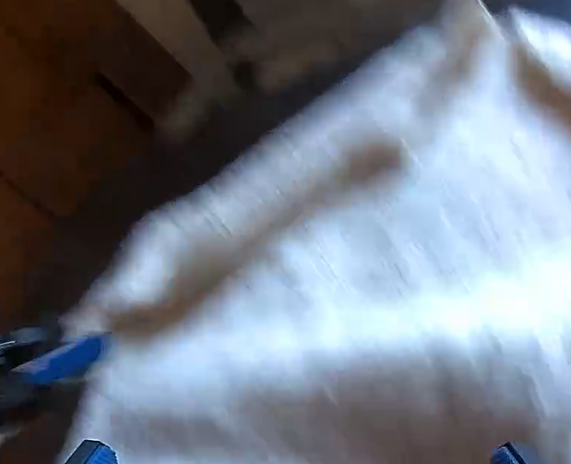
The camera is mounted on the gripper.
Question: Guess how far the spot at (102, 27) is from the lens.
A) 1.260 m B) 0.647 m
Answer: A

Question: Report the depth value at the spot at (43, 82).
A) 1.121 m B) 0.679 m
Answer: A

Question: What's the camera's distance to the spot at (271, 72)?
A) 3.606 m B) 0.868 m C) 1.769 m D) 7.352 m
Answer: B

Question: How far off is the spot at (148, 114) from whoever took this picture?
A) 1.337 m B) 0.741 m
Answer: A

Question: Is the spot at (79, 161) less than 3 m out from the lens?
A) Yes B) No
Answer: A

